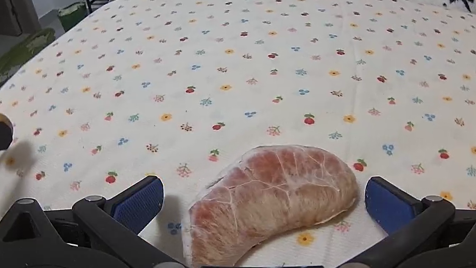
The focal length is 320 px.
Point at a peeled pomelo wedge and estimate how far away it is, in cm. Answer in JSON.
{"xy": [275, 201], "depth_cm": 13.3}
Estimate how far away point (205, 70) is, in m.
0.245
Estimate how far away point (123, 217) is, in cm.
9.9
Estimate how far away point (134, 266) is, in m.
0.056
